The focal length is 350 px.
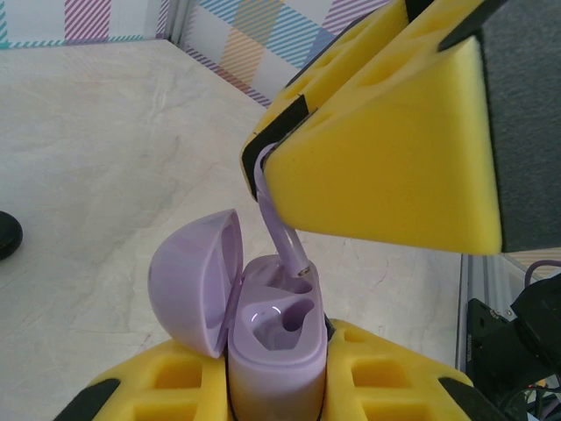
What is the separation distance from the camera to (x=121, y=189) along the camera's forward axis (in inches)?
14.80

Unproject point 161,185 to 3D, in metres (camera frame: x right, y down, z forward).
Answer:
(-0.134, -0.031, 0.407)

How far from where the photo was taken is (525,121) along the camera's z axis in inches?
2.00

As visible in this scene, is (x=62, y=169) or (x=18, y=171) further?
(x=62, y=169)

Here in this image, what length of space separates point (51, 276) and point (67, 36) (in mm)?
471

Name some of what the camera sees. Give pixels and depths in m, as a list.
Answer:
- pale lavender charging case (273, 355): 0.063 m

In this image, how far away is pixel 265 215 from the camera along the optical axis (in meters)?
0.082

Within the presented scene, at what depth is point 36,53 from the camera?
488mm

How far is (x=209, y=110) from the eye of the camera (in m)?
0.576

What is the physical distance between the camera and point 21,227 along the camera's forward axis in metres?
0.283

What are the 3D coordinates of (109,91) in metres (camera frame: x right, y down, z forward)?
(-0.242, -0.174, 0.496)

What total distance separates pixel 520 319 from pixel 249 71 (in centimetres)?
64.6

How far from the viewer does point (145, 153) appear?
0.435m

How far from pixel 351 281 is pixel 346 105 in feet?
1.284

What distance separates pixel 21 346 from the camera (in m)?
0.238

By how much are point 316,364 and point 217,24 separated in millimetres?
797

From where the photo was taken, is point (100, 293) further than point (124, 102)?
No

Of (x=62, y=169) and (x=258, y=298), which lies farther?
(x=62, y=169)
